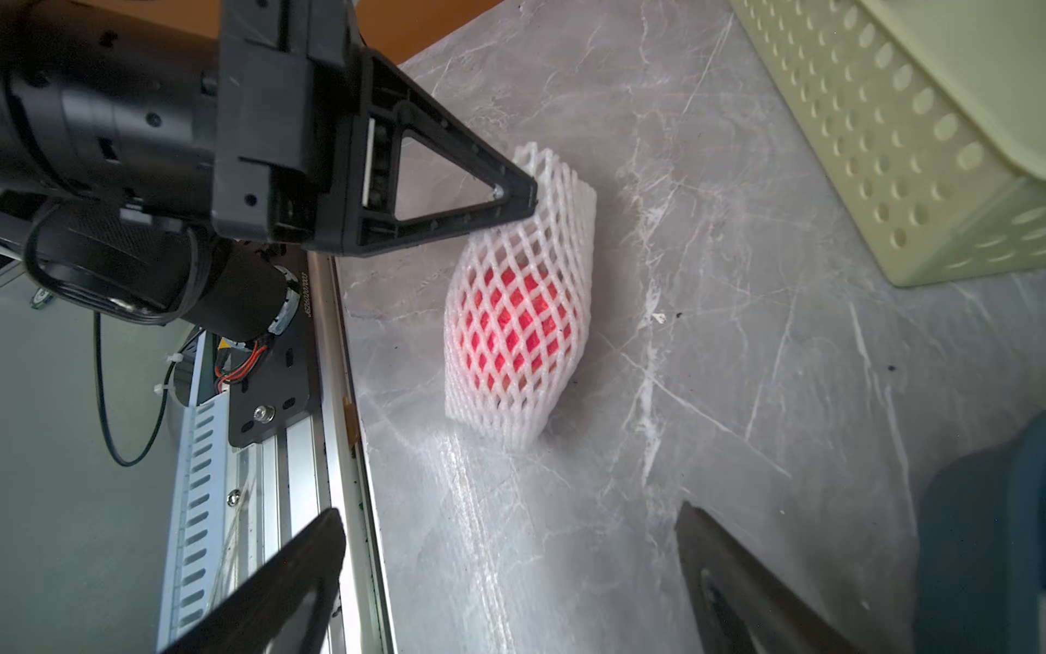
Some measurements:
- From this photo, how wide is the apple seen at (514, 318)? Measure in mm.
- About 69 millimeters across.
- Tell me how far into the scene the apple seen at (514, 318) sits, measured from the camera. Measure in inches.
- 6.5 inches from the camera.
